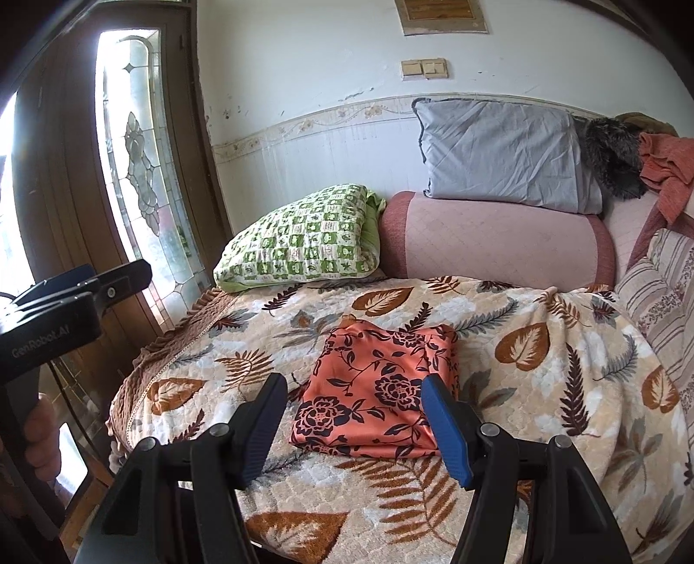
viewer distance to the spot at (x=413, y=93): 72.6 cm.
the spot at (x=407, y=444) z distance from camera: 29.1 cm.
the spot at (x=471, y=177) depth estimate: 70.9 cm.
